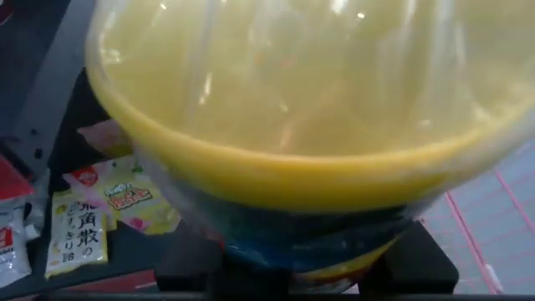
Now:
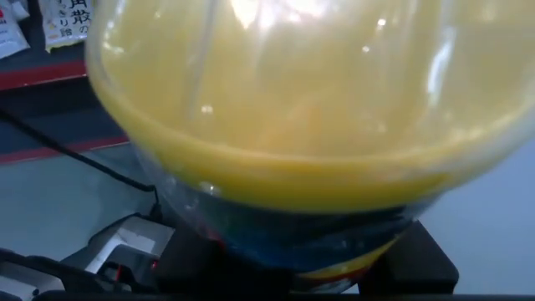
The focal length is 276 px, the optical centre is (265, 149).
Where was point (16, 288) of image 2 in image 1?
out of view
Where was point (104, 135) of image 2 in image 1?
out of view
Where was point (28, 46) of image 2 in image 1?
[28, 272]
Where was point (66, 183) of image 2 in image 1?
out of view
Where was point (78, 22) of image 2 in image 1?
[82, 243]
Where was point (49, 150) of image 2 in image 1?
out of view
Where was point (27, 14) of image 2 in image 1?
[38, 235]
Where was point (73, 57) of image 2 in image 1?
[70, 283]
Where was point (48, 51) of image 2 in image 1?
[46, 278]
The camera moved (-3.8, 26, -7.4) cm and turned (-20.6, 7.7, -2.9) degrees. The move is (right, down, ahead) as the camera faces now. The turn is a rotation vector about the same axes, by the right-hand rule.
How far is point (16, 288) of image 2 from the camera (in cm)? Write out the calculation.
Match in image 1: out of view, so can't triangulate
Estimated depth: about 35.6 cm
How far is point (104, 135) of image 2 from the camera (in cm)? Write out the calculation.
Match in image 1: out of view, so can't triangulate
Estimated depth: about 99.7 cm
